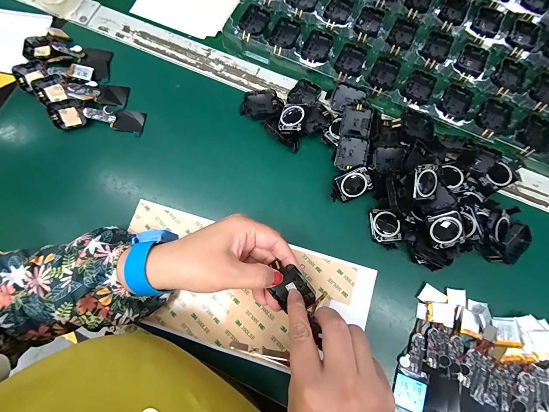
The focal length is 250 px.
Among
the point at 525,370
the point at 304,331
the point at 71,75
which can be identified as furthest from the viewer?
the point at 71,75

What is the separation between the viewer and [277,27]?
33.6cm

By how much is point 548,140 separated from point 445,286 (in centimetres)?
21.4

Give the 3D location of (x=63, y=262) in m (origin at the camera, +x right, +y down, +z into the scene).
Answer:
(-0.180, 0.048, 0.217)

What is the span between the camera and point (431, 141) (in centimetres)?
29.7

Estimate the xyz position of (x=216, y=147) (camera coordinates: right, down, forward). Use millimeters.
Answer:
(-74, -75, 324)

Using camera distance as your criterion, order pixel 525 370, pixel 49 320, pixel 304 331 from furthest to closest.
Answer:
pixel 525 370 → pixel 49 320 → pixel 304 331

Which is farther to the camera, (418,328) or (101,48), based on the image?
(101,48)

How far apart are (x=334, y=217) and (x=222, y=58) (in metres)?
0.255

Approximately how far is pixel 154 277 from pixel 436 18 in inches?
17.81

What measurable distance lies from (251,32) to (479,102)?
0.298m

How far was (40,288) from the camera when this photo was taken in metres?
0.212

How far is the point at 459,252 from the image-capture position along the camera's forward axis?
265mm

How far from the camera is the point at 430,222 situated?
0.256m

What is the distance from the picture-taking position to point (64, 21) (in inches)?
14.10

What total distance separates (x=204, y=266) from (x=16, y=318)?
0.549ft

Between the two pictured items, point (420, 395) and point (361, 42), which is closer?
point (420, 395)

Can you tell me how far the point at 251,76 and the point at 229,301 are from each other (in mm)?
279

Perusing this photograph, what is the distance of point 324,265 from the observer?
0.918ft

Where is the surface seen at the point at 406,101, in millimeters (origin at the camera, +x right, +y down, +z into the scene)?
(161, -128, 311)

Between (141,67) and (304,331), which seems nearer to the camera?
(304,331)

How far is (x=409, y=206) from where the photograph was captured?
0.891 ft

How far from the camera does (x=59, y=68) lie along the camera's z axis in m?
0.323
